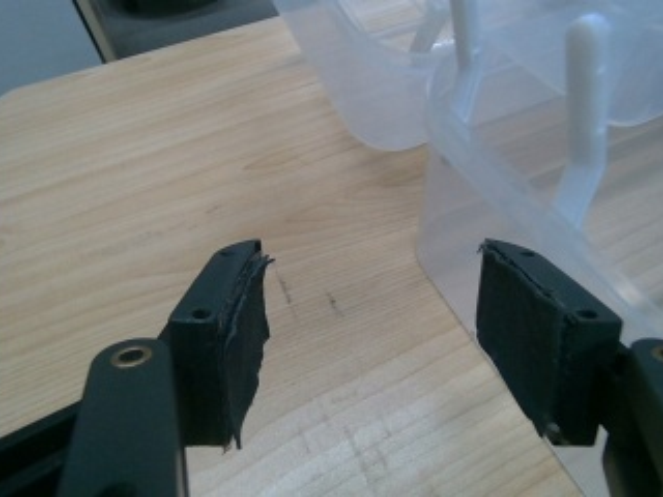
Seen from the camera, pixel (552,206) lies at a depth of 0.138 m.
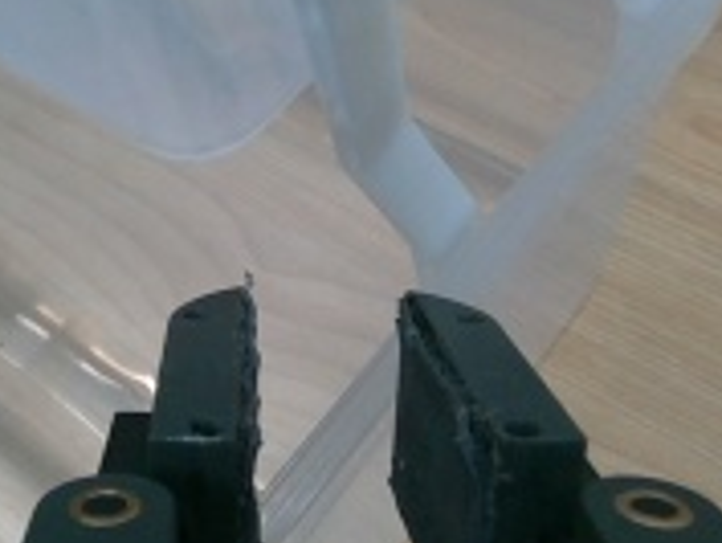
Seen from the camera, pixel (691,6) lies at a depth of 0.139 m.
